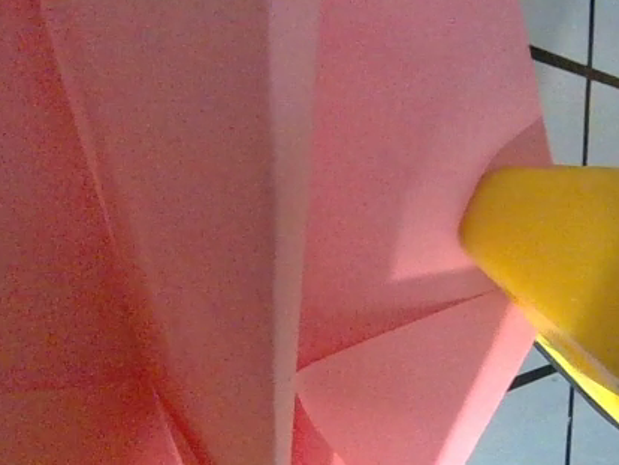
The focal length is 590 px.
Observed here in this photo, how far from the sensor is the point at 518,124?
103mm

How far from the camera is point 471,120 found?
97 mm

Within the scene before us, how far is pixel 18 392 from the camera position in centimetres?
8.2

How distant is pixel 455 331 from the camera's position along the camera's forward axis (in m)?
0.103

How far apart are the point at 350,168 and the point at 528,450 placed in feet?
0.478

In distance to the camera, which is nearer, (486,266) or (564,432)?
(486,266)

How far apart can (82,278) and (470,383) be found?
6.9 centimetres

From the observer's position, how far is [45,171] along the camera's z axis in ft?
0.284

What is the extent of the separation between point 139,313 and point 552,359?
0.296 ft

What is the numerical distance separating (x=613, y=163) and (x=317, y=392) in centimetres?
17.8

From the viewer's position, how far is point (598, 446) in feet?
0.736

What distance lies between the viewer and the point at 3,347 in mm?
82

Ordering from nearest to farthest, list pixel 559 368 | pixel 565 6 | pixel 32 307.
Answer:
pixel 32 307 → pixel 559 368 → pixel 565 6

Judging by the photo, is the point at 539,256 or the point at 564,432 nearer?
the point at 539,256

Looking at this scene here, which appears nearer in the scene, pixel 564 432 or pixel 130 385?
pixel 130 385

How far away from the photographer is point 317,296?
0.287ft

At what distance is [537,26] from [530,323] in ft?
0.352

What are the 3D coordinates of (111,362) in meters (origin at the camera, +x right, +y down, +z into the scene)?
(-0.030, 0.020, 0.089)

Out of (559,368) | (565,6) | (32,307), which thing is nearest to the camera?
(32,307)

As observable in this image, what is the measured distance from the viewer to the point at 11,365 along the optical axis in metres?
0.082

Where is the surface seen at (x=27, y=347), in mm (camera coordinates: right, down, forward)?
(-39, 16, 84)

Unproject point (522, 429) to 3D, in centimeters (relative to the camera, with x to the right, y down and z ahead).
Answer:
(6.9, 6.4, 18.4)

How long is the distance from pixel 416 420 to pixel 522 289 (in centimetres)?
2.8
